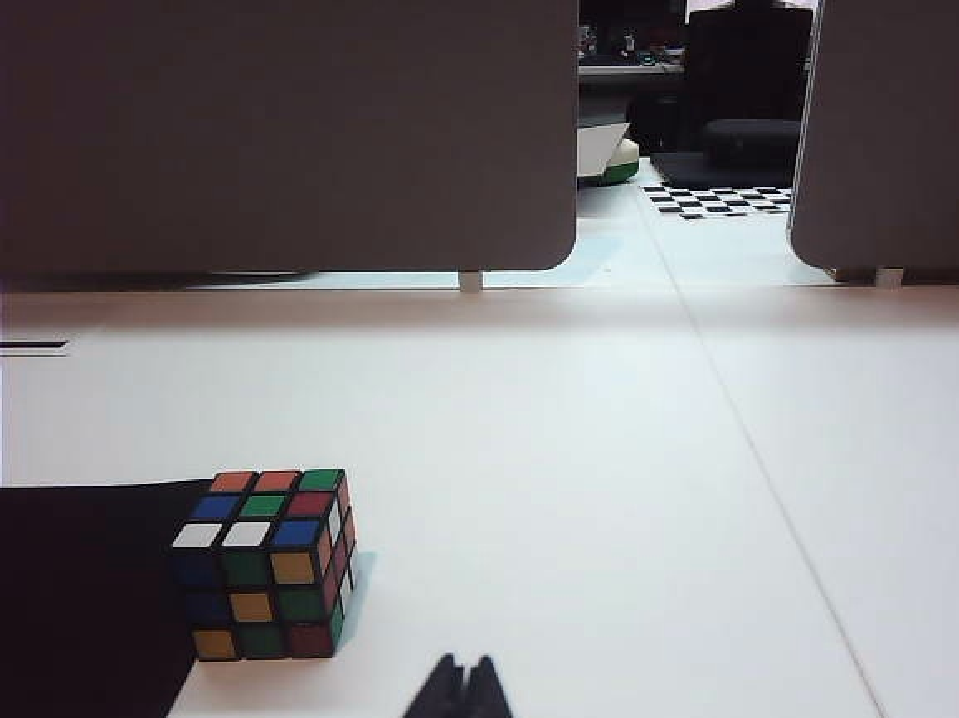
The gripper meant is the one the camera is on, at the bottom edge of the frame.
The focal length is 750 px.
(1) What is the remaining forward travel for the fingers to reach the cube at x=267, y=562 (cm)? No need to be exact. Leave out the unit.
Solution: 15
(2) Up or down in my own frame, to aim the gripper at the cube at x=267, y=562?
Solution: down
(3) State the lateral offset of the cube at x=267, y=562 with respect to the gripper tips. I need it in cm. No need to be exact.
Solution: 10 to the left
